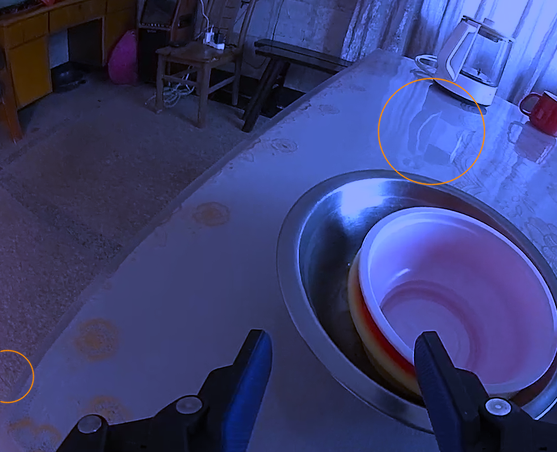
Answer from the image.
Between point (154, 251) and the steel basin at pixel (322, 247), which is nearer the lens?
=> steel basin at pixel (322, 247)
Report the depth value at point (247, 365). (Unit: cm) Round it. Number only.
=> 9
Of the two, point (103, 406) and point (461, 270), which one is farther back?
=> point (461, 270)
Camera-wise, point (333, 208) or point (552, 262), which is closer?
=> point (333, 208)
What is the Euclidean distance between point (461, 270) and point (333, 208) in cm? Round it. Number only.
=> 9
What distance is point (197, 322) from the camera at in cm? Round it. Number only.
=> 19
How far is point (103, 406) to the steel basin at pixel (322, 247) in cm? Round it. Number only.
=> 14
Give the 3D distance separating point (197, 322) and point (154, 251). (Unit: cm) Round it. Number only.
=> 6
